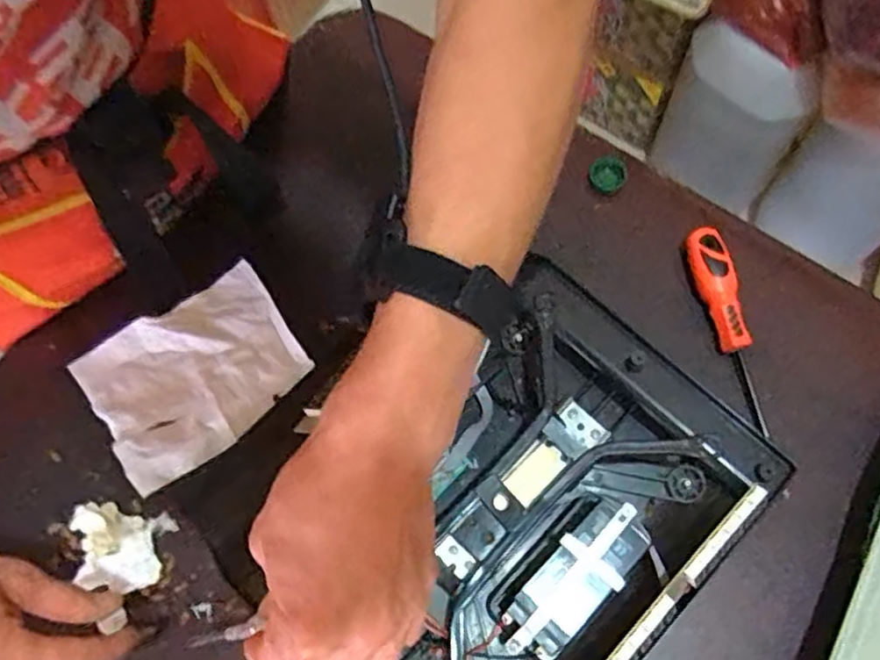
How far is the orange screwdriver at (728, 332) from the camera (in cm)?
56.1
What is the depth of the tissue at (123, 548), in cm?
51.9
